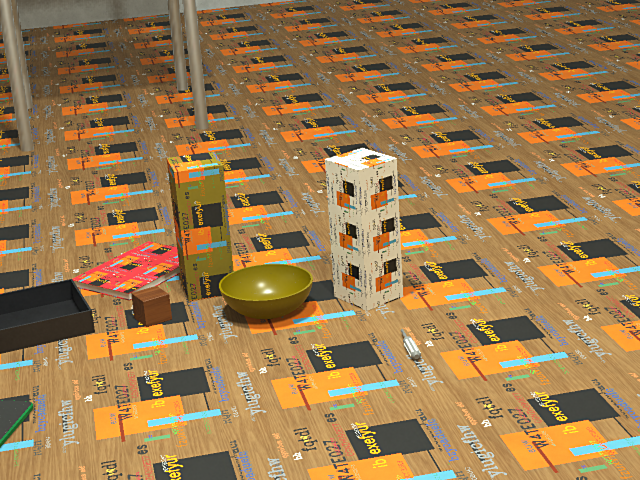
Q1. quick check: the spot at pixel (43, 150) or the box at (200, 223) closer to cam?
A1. box at (200, 223)

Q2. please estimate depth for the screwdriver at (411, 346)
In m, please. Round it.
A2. 1.6

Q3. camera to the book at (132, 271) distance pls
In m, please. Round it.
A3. 1.9

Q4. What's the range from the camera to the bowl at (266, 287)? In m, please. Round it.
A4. 1.8

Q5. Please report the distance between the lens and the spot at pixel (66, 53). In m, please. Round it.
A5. 3.6

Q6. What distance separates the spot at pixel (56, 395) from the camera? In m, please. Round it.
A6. 1.6

